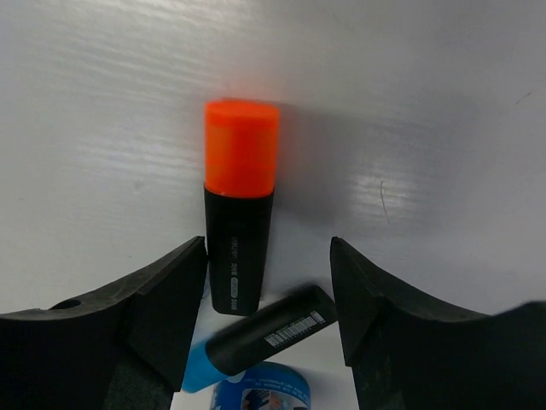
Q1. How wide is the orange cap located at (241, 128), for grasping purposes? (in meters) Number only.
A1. 0.025

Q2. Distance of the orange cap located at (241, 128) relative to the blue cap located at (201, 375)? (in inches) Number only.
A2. 5.7

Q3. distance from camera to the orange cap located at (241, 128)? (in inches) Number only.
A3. 4.4

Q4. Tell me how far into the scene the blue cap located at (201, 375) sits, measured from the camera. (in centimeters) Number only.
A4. 18.6

